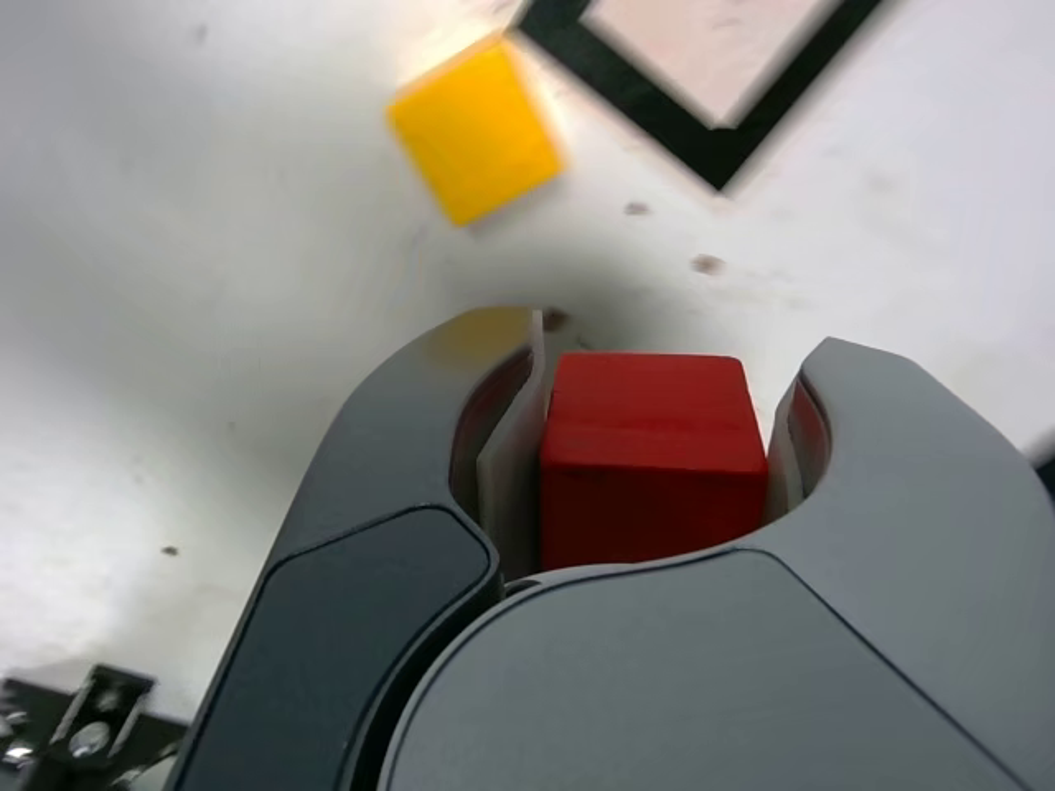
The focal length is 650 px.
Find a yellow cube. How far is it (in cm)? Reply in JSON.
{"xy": [470, 127], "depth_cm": 17.9}
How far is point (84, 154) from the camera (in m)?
0.212
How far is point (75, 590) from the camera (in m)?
0.328
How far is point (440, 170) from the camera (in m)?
0.184
